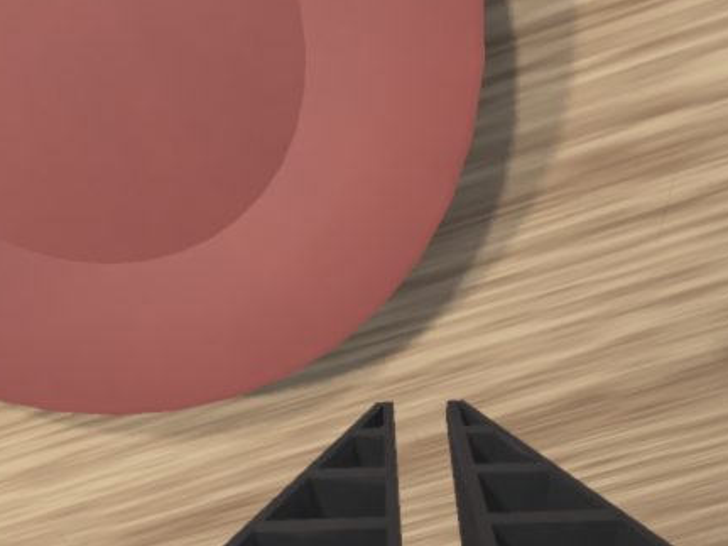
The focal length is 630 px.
The depth at the plate at (156, 176) is 8.5 in.
Judging by eye, the spot at pixel (657, 181) is 8.5 in from the camera.
Between the spot at pixel (215, 513) and the plate at (156, 176), the distance is 6.0 in.
Relative to the camera, the spot at pixel (706, 0) sits at a depth of 7.6 in.
